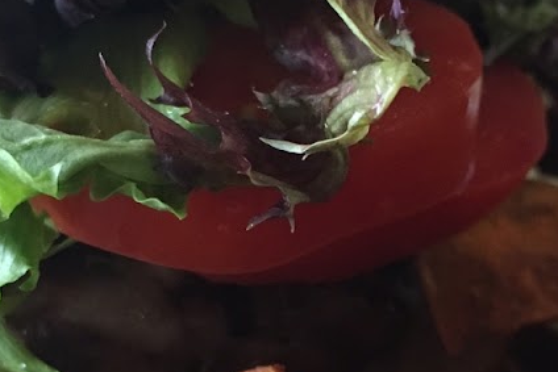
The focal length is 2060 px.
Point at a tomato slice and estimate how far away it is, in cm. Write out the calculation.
Location: (379, 188)
Edges: (62, 232), (540, 108)
Apparent span = √((540 - 62)² + (232 - 108)²) = 494 px
Actual span ≈ 6.1 cm
Depth = focal length × actual span / apparent span = 2060 × 6.1 / 494 = 25.4 cm
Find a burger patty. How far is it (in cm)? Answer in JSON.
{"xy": [148, 366], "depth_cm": 26.7}
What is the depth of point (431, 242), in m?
0.269
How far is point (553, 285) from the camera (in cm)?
26.7
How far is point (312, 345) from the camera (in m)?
0.270
